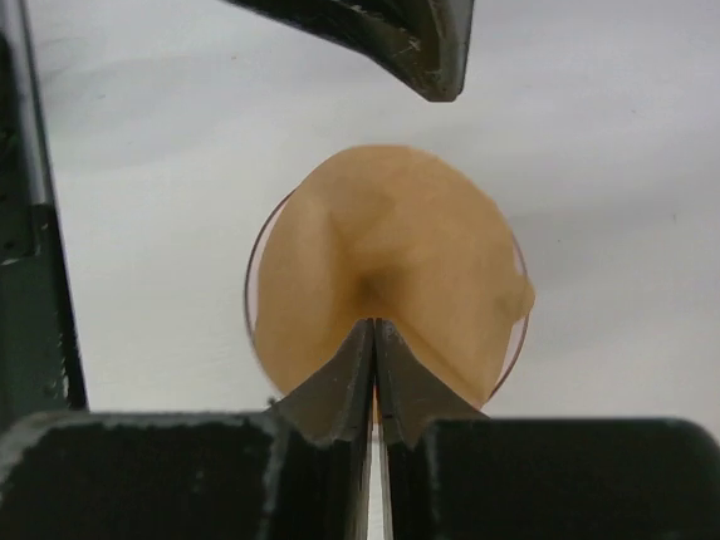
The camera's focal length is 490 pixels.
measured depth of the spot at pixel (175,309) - 40 centimetres
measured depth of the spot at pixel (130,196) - 42 centimetres
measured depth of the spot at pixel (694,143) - 45 centimetres
